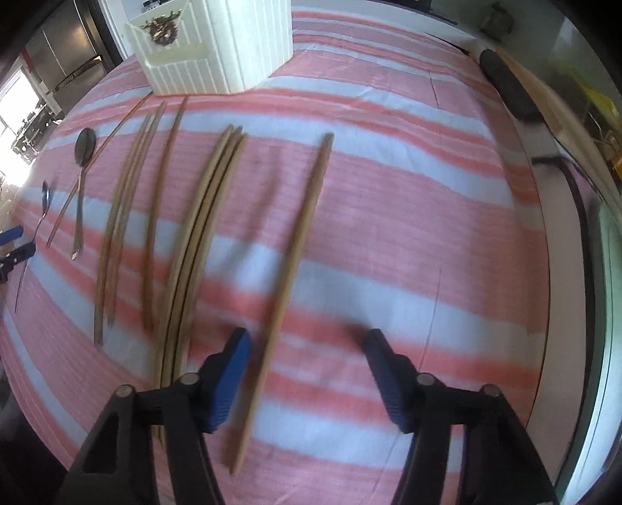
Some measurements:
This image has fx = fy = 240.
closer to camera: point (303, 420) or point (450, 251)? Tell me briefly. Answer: Point (303, 420), it seems.
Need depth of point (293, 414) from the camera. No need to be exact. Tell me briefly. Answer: Its depth is about 0.11 metres.
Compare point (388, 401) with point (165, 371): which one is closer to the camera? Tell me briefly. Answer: Should be point (388, 401).
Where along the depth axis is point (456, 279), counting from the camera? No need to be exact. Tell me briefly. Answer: Close to 0.13 metres.
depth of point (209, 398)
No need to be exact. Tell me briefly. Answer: 0.07 metres.
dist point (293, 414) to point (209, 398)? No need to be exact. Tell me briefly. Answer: Estimated: 0.06 metres.
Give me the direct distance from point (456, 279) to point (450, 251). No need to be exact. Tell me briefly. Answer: Roughly 0.02 metres in a straight line.
